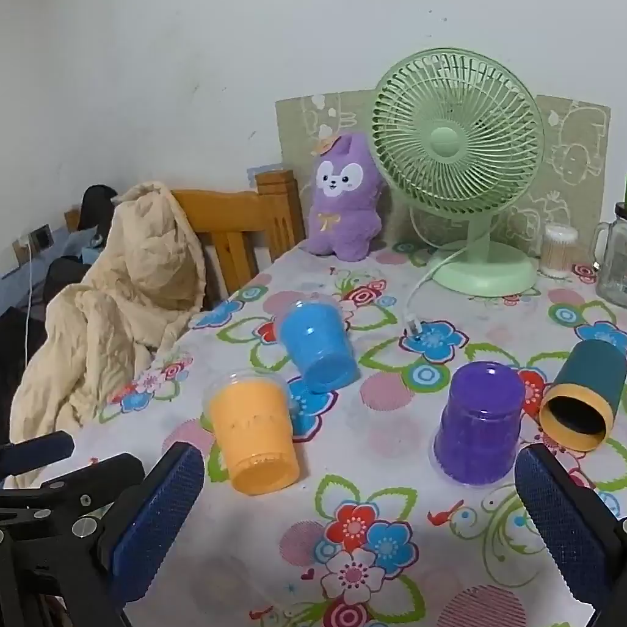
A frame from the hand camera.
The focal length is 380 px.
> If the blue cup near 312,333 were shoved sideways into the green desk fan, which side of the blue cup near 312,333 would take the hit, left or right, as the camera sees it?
Right
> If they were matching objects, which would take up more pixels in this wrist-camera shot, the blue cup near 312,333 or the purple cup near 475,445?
The purple cup
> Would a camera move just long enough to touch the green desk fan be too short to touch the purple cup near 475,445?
No
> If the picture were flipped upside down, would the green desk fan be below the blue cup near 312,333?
Yes
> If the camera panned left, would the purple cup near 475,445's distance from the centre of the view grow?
Yes
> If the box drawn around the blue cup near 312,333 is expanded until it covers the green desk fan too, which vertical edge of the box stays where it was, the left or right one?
Left
